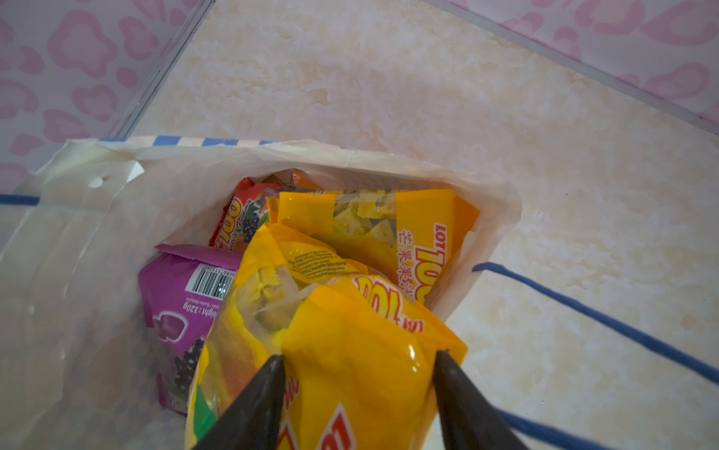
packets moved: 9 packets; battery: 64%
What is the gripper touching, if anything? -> The dark gripper fingers are at a shiny yellow packet, which they seem to be holding.
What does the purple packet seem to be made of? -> Thin, shiny plastic film
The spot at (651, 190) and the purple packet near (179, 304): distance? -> around 59.1 cm
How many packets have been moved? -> 9 packets
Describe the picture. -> Dark gripper fingers are at a yellow packet above an open white bag holding purple, red and yellow packets, on a beige mottled surface with a pink heart pattern nearby.
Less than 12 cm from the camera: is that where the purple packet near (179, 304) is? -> no
